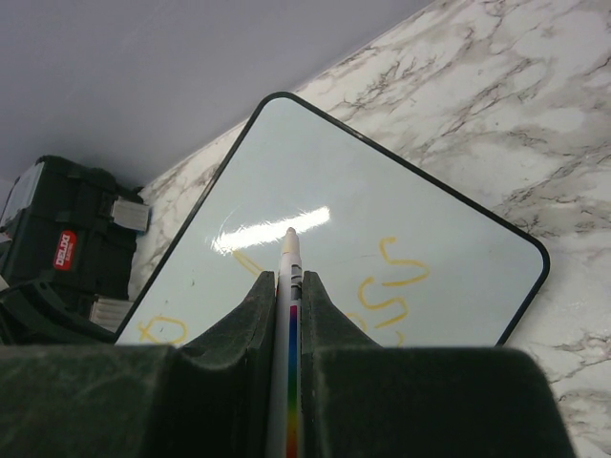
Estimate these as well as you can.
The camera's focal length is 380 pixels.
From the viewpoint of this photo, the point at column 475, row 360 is 35mm away.
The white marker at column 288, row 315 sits 121mm from the camera.
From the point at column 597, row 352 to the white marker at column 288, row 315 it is 310mm.
